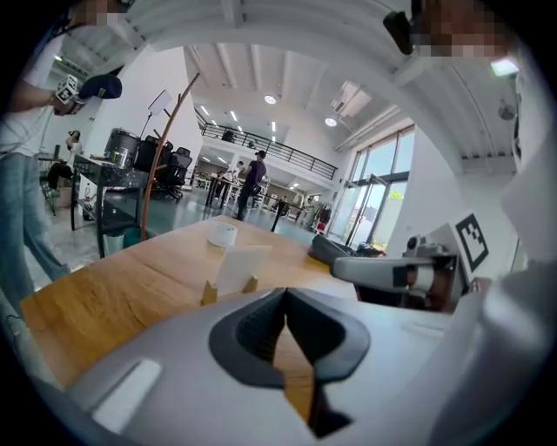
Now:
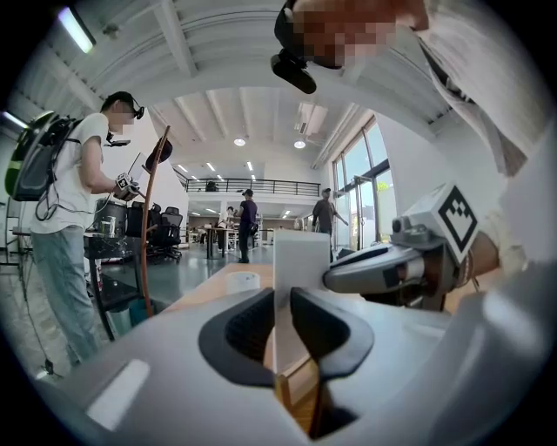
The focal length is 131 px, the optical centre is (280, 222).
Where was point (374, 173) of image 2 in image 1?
[391, 179]
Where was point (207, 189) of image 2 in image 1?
[224, 138]
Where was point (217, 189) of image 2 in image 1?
[233, 140]
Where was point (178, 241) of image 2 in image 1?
[182, 182]
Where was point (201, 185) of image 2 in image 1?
[219, 132]
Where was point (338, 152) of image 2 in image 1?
[367, 144]
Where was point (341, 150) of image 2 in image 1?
[370, 143]
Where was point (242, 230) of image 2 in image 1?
[245, 188]
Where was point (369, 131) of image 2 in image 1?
[404, 137]
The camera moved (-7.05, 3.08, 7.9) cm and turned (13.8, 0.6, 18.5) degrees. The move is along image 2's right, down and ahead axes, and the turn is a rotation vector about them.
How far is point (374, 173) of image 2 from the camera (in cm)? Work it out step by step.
Same point in image 1: (391, 179)
Lens distortion: too large to triangulate
Estimated depth ≈ 327.3 cm
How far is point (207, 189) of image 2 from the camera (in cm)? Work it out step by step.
Same point in image 1: (224, 138)
Lens distortion: too large to triangulate
Estimated depth ≈ 588.3 cm
